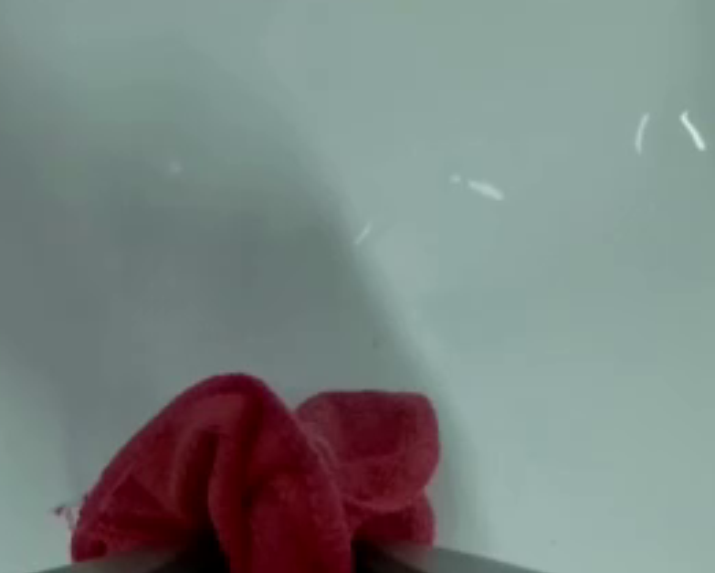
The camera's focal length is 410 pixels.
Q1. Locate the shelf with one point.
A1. I can't spot any shelf.

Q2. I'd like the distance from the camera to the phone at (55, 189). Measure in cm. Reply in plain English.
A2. I don't see any phone in this image.

Q3. Can you tell how far the spot at pixel (247, 555) is from the camera (cm)? Reply in plain English.
A3. Looks like 7.7 centimeters.

Q4. At which pixel can you see the tape, and how far away, in cm?
A4. I can't spot any tape.

Q5. Estimate depth: the crumpled red cloth at (253, 481). Measure in cm. Reply in plain English.
A5. Close to 8.3 centimeters.

